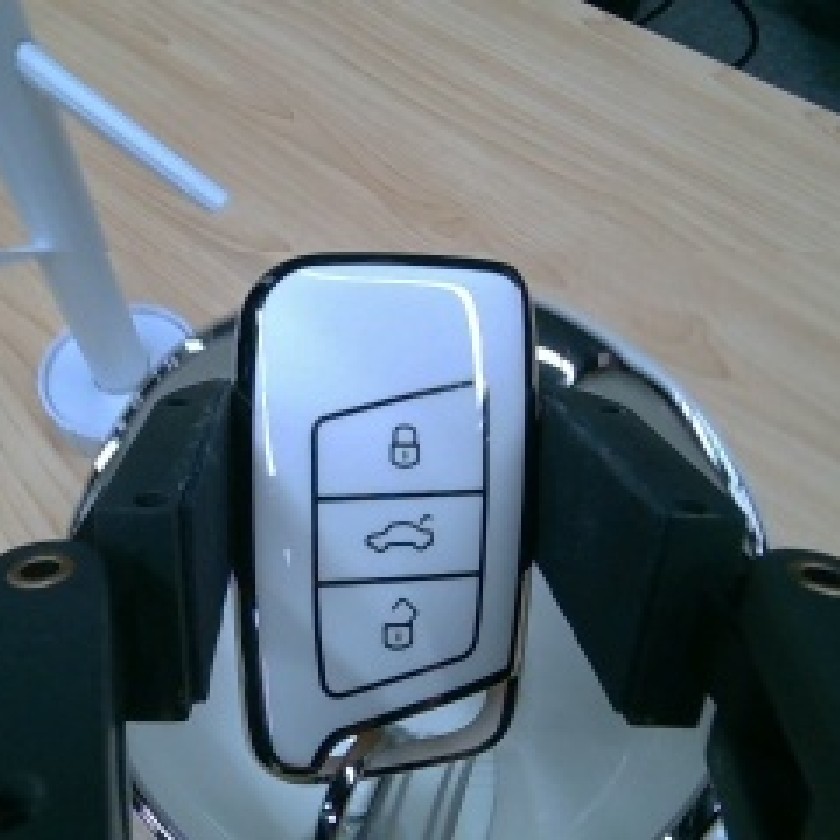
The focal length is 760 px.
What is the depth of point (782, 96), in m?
0.354
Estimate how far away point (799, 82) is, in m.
1.333
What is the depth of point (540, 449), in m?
0.102
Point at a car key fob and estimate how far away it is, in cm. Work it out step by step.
Location: (383, 341)
Edge pixels: (386, 257), (386, 768)
Apparent size = 768 - 257 = 511 px
True size: about 6.8 cm
Depth = focal length * true size / apparent size = 760 * 6.8 / 511 = 10.1 cm
